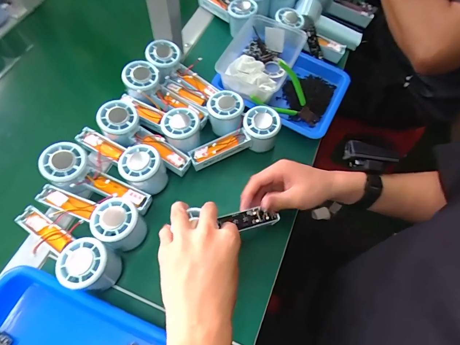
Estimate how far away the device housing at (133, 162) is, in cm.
42.7
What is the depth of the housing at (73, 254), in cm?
36.6
